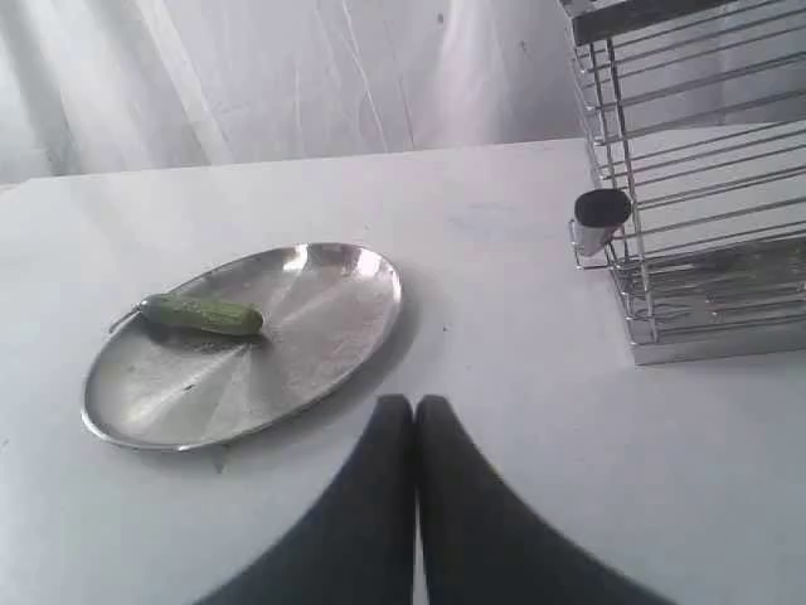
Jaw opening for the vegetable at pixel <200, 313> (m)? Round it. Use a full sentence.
The breadth of the vegetable at pixel <200, 313> is about 0.03 meters.
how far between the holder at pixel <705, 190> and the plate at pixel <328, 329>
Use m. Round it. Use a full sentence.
The plate at pixel <328, 329> lies at a distance from the holder at pixel <705, 190> of about 0.37 meters.
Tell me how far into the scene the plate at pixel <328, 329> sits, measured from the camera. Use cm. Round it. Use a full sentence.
The z-distance from the camera to the plate at pixel <328, 329> is 51 centimeters.
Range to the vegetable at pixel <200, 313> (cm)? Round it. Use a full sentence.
The vegetable at pixel <200, 313> sits 54 centimeters from the camera.
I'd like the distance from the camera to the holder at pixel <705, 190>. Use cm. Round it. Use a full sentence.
From the lens, the holder at pixel <705, 190> is about 58 centimeters away.
